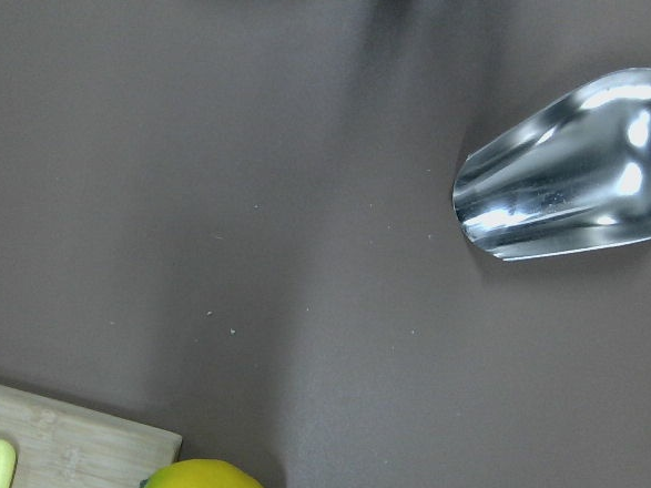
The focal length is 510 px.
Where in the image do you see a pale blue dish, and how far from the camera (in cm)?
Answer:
can't see any pale blue dish
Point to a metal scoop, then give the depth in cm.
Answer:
<573, 165>, 31 cm
